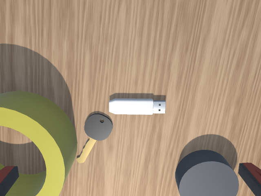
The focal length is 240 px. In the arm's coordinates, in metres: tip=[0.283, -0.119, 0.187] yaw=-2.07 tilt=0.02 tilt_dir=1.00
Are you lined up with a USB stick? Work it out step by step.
USB stick: pixel (136, 106)
Where the gripper would land: (130, 97)
Gap right in the picture: about 0.006 m
Gap up in the picture: about -0.007 m
Picture right, in the arm's axes = (cos(yaw), sin(yaw)) = (cos(-2.07), sin(-2.07)) = (-0.479, -0.878)
Picture up, in the arm's axes = (-sin(yaw), cos(yaw)) = (0.878, -0.479)
Move = gap right * picture right + gap up * picture up = 0.006 * (-0.479, -0.878) + (-0.007) * (0.878, -0.479) = (-0.009, -0.002) m
Target = tip + move = (0.283, -0.119) + (-0.009, -0.002) = (0.274, -0.121) m
Distance to move = sqrt((-0.009)^2 + (-0.002)^2) = 0.009 m
Lined up (within 0.02 m)? 0.009 < 0.02, so yes
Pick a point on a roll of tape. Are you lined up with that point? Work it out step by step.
Roll of tape: pixel (45, 135)
Where the gripper would land: (130, 97)
Gap right in the picture: about -0.068 m
Gap up in the picture: about -0.018 m
Picture right, in the arm's axes = (cos(yaw), sin(yaw)) = (cos(-2.07), sin(-2.07)) = (-0.479, -0.878)
Picture up, in the arm's axes = (-sin(yaw), cos(yaw)) = (0.878, -0.479)
Move = gap right * picture right + gap up * picture up = -0.068 * (-0.479, -0.878) + (-0.018) * (0.878, -0.479) = (0.017, 0.068) m
Target = tip + move = (0.283, -0.119) + (0.017, 0.068) = (0.300, -0.051) m
Distance to move = sqrt(0.017^2 + 0.068^2) = 0.070 m
Lined up (within 0.02 m)? 0.070 >= 0.02, so no
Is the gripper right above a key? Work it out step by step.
Key: pixel (95, 132)
Where the gripper would land: (130, 97)
Gap right in the picture: about -0.035 m
Gap up in the picture: about -0.036 m
Picture right, in the arm's axes = (cos(yaw), sin(yaw)) = (cos(-2.07), sin(-2.07)) = (-0.479, -0.878)
Picture up, in the arm's axes = (-sin(yaw), cos(yaw)) = (0.878, -0.479)
Move = gap right * picture right + gap up * picture up = -0.035 * (-0.479, -0.878) + (-0.036) * (0.878, -0.479) = (-0.015, 0.048) m
Target = tip + move = (0.283, -0.119) + (-0.015, 0.048) = (0.268, -0.071) m
Distance to move = sqrt((-0.015)^2 + 0.048^2) = 0.050 m
Lined up (within 0.02 m)? 0.050 >= 0.02, so no
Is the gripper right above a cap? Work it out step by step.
Cap: pixel (206, 175)
Where the gripper would land: (130, 97)
Gap right in the picture: about 0.071 m
Gap up in the picture: about -0.070 m
Picture right, in the arm's axes = (cos(yaw), sin(yaw)) = (cos(-2.07), sin(-2.07)) = (-0.479, -0.878)
Picture up, in the arm's axes = (-sin(yaw), cos(yaw)) = (0.878, -0.479)
Move = gap right * picture right + gap up * picture up = 0.071 * (-0.479, -0.878) + (-0.070) * (0.878, -0.479) = (-0.095, -0.029) m
Target = tip + move = (0.283, -0.119) + (-0.095, -0.029) = (0.188, -0.148) m
Distance to move = sqrt((-0.095)^2 + (-0.029)^2) = 0.099 m
Lined up (within 0.02 m)? 0.099 >= 0.02, so no
